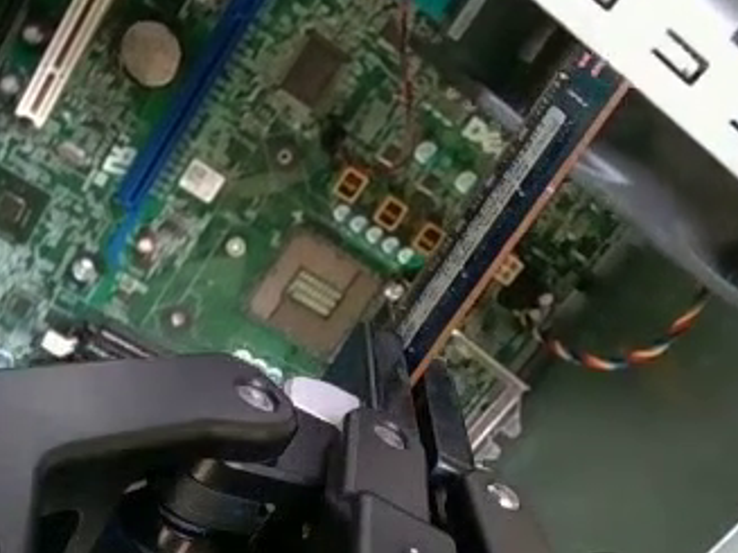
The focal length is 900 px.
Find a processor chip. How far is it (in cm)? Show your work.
Location: (314, 294)
Edges: (287, 335), (343, 250)
Apparent size = √((343 - 287)² + (335 - 250)²) = 102 px
Actual size ≈ 4.1 cm
Depth = focal length · actual size / apparent size = 900 · 4.1 / 102 = 36.2 cm
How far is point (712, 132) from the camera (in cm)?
17.2
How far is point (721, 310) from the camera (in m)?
0.29
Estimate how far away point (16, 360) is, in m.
0.35
